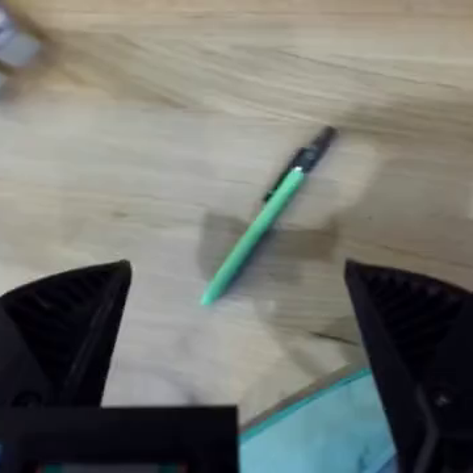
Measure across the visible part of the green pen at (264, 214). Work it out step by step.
Real span ≈ 14.6 cm
Edge pixels: (201, 302), (328, 128)
Span in pixels = sqrt((328 - 201)^2 + (302 - 128)^2) = 215 px
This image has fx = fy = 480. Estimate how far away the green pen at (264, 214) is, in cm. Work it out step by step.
Distance from the camera = focal length * real span / span in pixels = 480 * 14.6 / 215 = 32.6 cm
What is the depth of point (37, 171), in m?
0.374
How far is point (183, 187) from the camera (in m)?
0.344
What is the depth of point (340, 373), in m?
0.322
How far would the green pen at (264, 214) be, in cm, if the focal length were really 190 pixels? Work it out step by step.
Distance from the camera = focal length * real span / span in pixels = 190 * 14.6 / 215 = 12.9 cm
